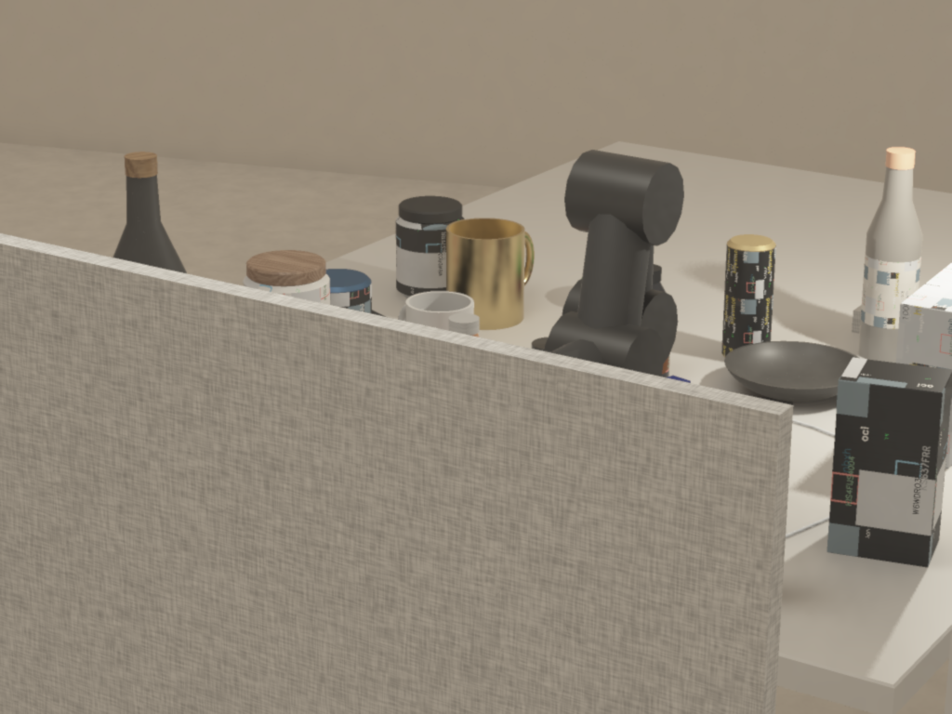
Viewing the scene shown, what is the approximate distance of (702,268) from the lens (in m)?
2.703

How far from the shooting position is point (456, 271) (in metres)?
2.466

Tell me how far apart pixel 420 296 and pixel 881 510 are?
0.585m

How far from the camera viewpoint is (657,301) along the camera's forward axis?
6.247 ft

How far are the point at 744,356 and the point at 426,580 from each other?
85.3 cm

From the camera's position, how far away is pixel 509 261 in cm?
245.7

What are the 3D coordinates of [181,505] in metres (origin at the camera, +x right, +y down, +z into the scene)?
(-0.226, 0.114, 1.675)

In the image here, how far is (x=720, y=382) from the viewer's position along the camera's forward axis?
2319mm

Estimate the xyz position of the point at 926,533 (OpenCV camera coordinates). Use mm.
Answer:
(388, 152, 1878)

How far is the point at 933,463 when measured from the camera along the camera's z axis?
185.5cm

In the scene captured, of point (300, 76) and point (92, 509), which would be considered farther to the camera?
point (300, 76)

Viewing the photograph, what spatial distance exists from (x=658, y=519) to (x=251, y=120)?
4.492 metres

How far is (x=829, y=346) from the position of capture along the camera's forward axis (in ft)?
7.690

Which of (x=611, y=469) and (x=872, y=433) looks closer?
(x=611, y=469)

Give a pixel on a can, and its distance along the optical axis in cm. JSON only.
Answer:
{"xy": [747, 291], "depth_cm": 234.2}

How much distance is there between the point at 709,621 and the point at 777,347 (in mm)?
952

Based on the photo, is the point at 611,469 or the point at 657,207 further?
the point at 657,207

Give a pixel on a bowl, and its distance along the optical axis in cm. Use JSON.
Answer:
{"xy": [789, 369], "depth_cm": 234.0}

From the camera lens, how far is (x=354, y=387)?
154.7 centimetres
